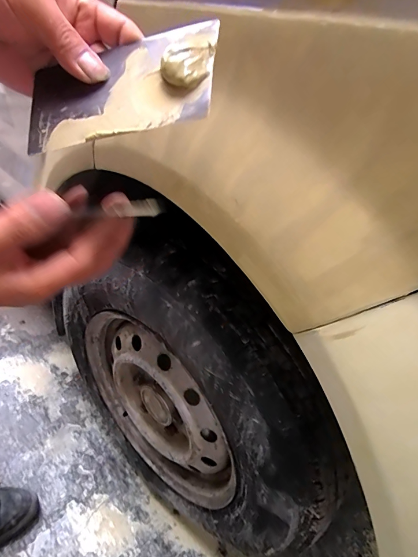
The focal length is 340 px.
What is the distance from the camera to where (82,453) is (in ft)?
2.654

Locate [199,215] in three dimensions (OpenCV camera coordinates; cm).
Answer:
(-0.9, -5.6, 30.2)

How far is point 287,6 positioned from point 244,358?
315 mm

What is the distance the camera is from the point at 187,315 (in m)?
0.406

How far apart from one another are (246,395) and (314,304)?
17.1 centimetres

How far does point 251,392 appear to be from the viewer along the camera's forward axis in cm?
38.3

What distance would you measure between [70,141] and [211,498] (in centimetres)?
58.9

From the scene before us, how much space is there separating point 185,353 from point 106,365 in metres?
0.350

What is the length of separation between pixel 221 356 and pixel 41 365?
32.49 inches

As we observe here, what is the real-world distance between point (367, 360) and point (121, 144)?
1.003ft

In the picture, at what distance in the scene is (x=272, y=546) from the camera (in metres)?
0.480

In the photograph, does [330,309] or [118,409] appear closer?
[330,309]

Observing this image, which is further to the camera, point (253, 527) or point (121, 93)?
point (253, 527)

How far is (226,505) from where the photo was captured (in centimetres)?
54.2

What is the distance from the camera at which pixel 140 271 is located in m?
0.444

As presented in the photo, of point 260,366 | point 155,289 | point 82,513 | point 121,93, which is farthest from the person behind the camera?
point 82,513

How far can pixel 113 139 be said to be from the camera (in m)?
0.357

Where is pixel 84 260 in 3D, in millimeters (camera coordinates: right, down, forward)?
(-83, -12, 228)

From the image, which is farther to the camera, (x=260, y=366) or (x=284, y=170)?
(x=260, y=366)

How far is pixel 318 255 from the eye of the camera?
0.255 metres

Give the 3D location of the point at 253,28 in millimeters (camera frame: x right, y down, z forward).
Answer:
(32, -182, 246)

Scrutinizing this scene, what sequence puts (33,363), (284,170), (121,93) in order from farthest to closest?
1. (33,363)
2. (284,170)
3. (121,93)

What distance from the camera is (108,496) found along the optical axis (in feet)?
2.428
